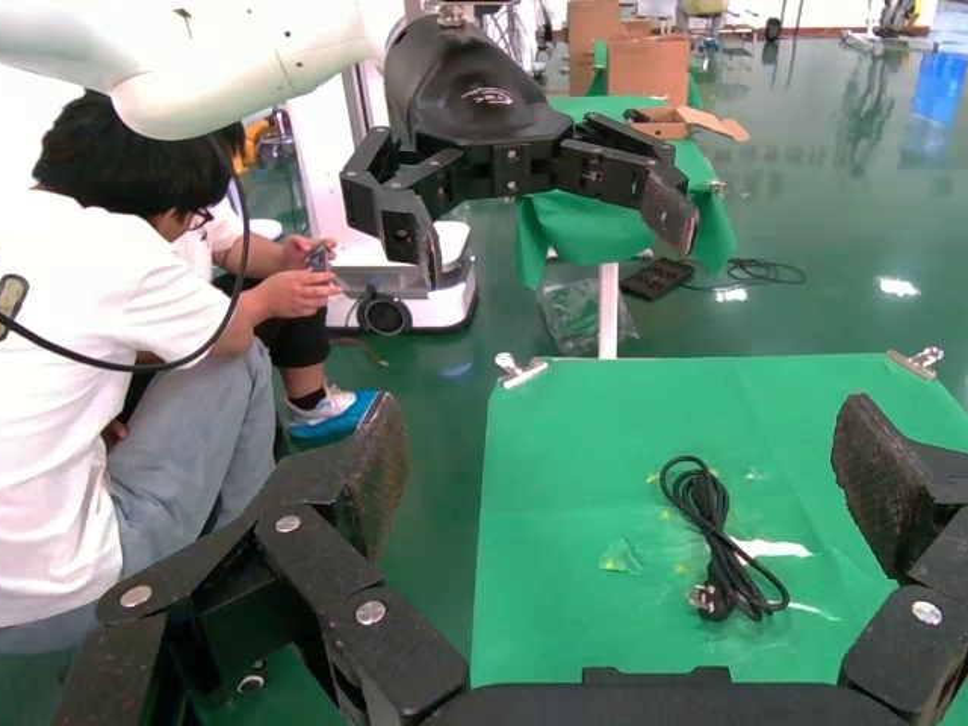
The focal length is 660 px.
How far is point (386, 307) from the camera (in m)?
2.25
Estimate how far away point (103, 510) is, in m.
0.88
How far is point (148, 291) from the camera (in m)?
0.82
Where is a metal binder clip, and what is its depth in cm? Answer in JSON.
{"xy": [920, 363], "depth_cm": 85.9}
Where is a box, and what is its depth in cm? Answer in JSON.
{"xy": [648, 59], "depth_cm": 259.7}
